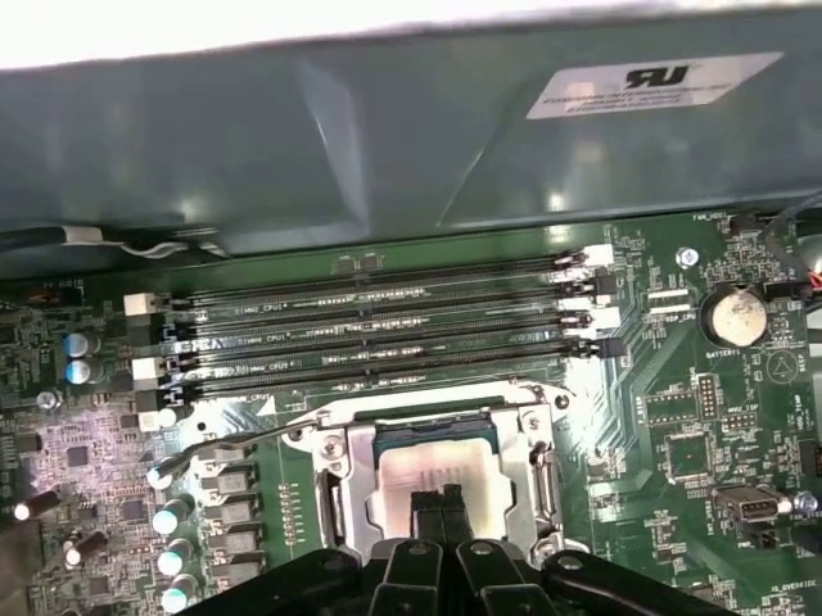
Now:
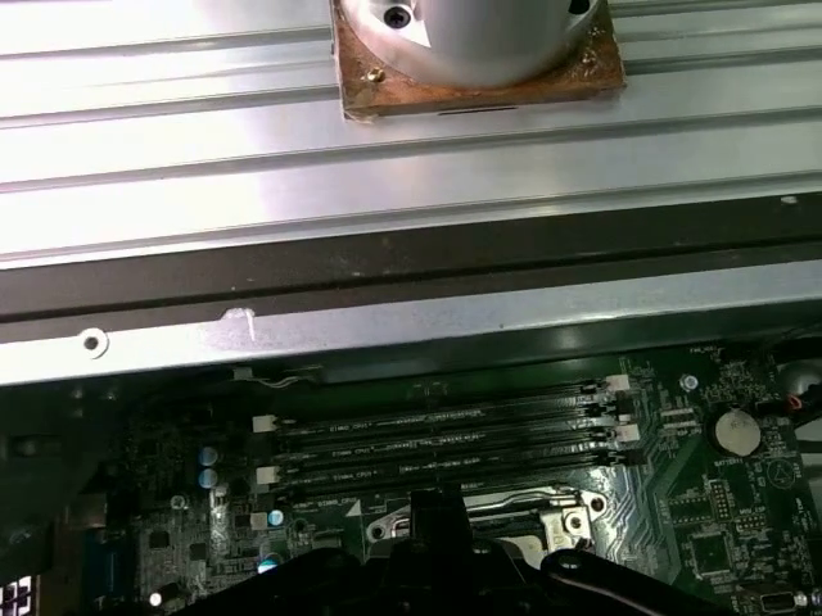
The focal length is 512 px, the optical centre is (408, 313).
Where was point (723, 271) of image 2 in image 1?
moved
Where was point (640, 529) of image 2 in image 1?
[610, 429]
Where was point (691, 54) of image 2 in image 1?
out of view
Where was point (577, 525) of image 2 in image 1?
[535, 426]
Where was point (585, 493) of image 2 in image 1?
[547, 389]
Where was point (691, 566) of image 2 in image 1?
[664, 470]
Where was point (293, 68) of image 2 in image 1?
out of view
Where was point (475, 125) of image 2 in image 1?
out of view
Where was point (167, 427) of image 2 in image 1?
[26, 310]
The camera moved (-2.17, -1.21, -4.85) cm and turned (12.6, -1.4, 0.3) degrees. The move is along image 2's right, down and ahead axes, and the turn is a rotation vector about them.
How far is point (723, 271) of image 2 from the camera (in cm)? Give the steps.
Match in image 1: it moved, so can't triangulate
Estimated depth: about 8.5 cm
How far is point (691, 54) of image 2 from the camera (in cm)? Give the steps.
Match in image 1: out of view, so can't triangulate
Estimated depth: about 29.4 cm
